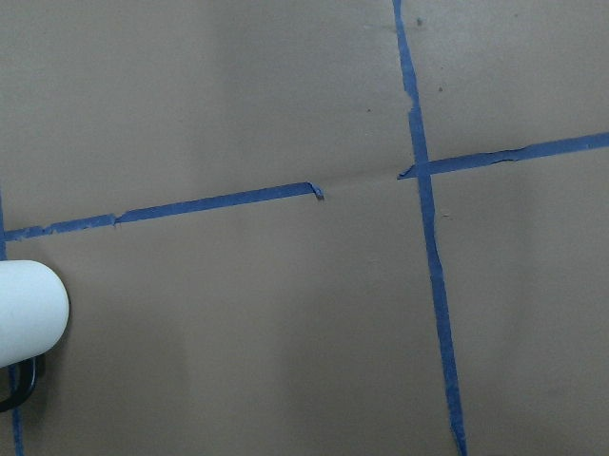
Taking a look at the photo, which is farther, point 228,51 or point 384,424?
point 228,51

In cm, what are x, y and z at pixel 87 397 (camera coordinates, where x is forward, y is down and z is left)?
(39.5, 15.4, 19.7)

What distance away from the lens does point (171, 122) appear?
383 millimetres

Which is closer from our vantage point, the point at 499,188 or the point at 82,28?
the point at 499,188

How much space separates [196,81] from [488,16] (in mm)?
238

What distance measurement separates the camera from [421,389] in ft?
1.088

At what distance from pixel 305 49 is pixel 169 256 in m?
0.208

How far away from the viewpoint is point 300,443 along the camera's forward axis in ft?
1.152

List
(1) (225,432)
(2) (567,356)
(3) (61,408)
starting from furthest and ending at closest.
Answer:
(3) (61,408) > (1) (225,432) > (2) (567,356)

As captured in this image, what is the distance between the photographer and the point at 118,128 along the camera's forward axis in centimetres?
39.5

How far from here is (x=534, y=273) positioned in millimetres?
316

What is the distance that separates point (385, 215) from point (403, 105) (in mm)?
86

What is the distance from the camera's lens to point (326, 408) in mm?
347

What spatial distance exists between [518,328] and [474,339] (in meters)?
0.032

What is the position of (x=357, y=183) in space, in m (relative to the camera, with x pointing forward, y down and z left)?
(0.346, -0.034, -0.041)

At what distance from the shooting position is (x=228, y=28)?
373mm

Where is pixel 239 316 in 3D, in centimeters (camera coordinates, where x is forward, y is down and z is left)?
(36.5, 7.5, 5.5)

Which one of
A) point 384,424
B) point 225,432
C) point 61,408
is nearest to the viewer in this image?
point 384,424

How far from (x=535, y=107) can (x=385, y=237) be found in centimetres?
14.3

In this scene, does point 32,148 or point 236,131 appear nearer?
point 236,131

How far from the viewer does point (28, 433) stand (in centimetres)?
40.8

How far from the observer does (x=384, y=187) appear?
0.341 meters

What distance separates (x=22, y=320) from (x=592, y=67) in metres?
0.469
